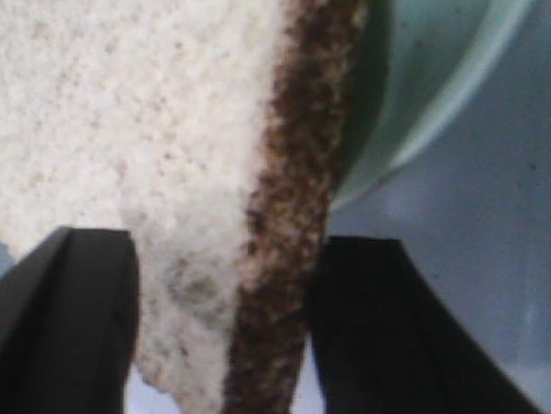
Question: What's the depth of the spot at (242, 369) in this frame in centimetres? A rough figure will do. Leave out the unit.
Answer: 11

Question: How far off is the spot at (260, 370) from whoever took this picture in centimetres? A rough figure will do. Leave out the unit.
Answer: 11

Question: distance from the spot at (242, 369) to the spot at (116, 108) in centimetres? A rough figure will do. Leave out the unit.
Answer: 5

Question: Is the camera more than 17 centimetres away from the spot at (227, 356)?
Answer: no

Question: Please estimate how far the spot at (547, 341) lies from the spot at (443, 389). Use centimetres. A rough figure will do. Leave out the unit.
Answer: 6

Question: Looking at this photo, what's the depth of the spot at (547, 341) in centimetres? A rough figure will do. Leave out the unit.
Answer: 13

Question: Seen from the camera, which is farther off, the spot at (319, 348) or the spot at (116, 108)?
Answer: spot at (116, 108)

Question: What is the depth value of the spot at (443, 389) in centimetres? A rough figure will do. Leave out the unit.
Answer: 9

